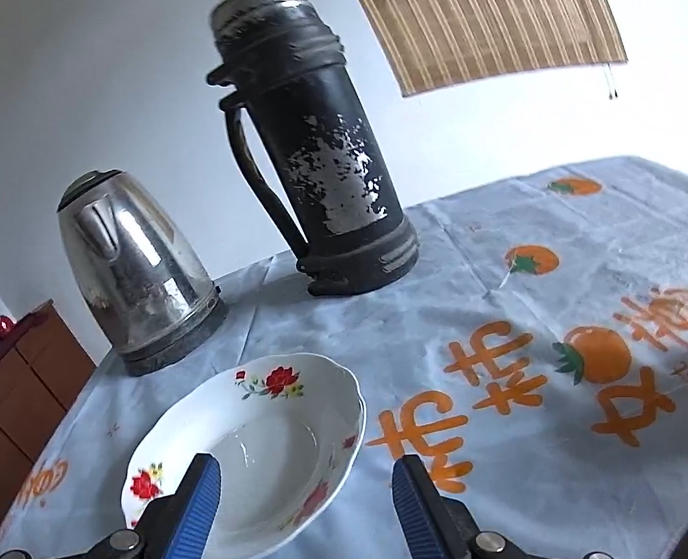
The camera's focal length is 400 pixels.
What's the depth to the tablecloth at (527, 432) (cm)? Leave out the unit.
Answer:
19.8
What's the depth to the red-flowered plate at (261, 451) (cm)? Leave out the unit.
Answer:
25.4
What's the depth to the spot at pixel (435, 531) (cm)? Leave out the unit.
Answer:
6.9
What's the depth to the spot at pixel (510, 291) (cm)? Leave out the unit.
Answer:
32.5
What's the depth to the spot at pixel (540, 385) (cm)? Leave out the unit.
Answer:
22.4
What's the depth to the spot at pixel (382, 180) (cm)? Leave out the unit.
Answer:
39.3
